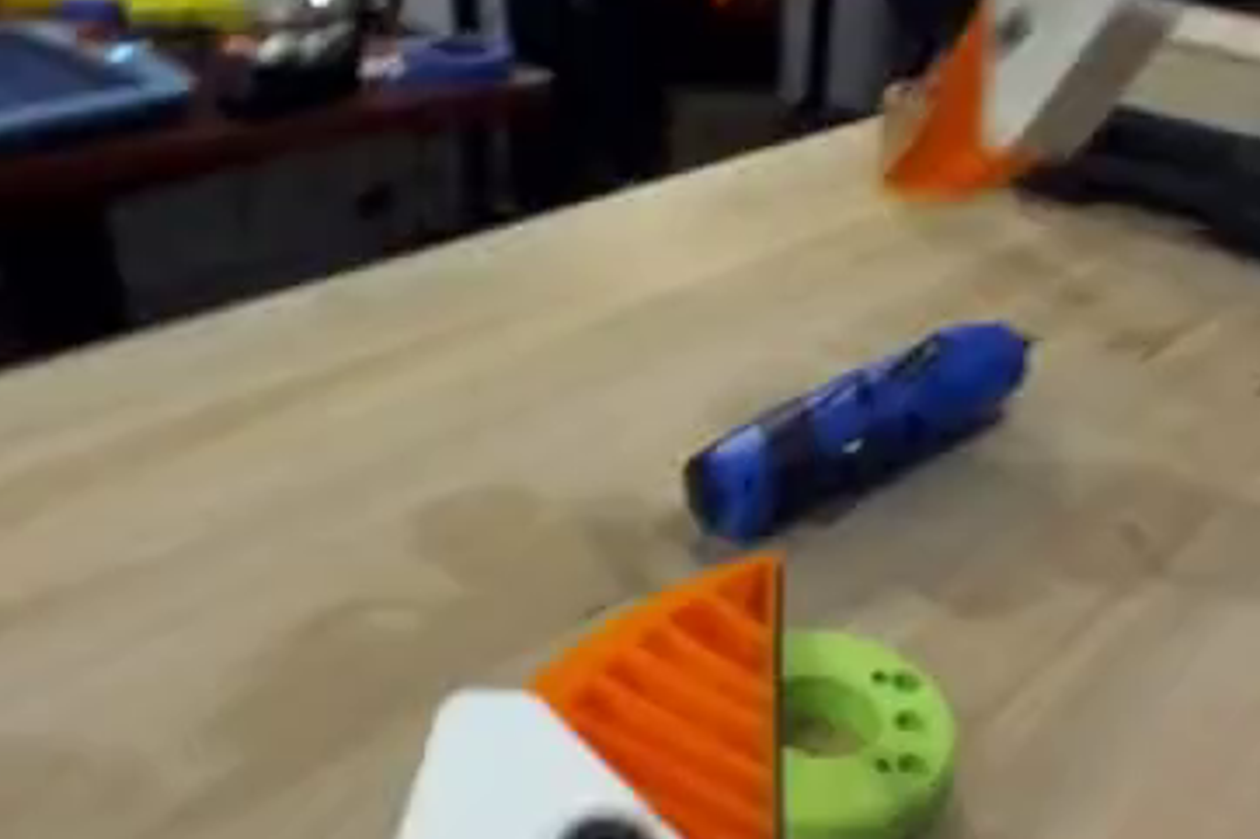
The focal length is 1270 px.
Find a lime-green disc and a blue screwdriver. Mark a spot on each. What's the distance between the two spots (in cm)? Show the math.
Lime-green disc: pixel (861, 743), depth ~ 41.1 cm
Blue screwdriver: pixel (854, 429), depth ~ 52.7 cm
Difference across the image ~ 11.1 cm
Depth difference = 52.7 - 41.1 = 11.6 cm
Total distance = sqrt(difference across the image**2 + depth difference**2) = sqrt(11.1**2 + 11.6**2) = 16.1 cm
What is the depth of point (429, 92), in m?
1.474
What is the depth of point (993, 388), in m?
0.579
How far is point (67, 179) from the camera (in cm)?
120.8
